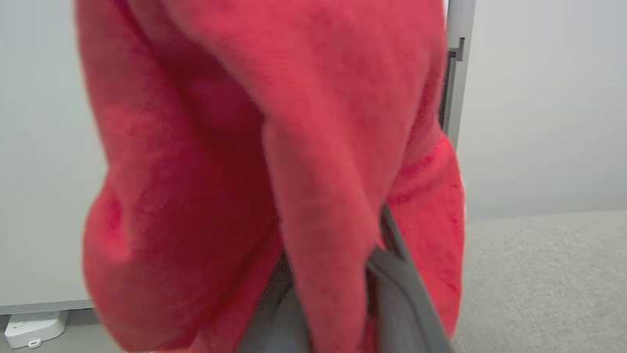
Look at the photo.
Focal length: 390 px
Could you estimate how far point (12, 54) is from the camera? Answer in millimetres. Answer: Around 531 millimetres.
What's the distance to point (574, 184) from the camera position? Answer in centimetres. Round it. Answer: 66 centimetres from the camera.
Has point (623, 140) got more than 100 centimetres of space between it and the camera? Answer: no
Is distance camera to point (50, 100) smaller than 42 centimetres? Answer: no
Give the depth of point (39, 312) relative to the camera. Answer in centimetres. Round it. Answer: Close to 73 centimetres.
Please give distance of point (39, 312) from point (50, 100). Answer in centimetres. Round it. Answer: ~41 centimetres
